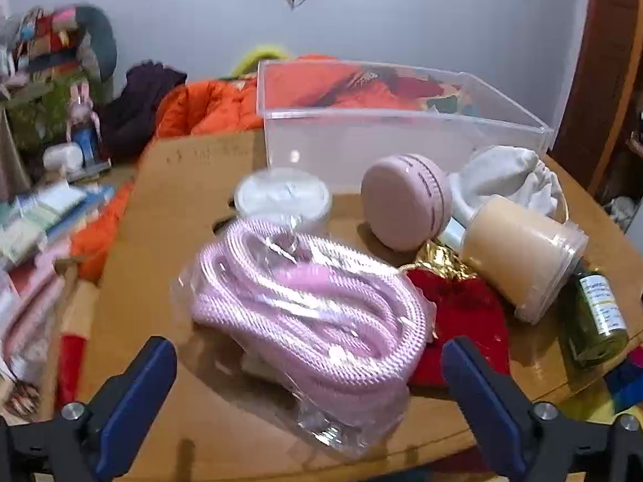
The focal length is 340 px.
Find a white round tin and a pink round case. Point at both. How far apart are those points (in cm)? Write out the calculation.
White round tin: pixel (282, 197), depth ≈ 21.6 cm
Pink round case: pixel (403, 200), depth ≈ 19.3 cm
Gap in the image plane ≈ 7.3 cm
Depth gap = 21.6 − 19.3 = 2.3 cm
Total distance = √(gap in the image plane² + depth gap²) = √(7.3² + 2.3²) = 7.7 cm
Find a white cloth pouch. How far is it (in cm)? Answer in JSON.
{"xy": [509, 179], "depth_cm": 23.0}
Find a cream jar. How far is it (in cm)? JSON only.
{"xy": [522, 250], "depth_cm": 16.0}
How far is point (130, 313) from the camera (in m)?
0.18
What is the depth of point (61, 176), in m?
0.83
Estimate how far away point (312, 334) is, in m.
0.13
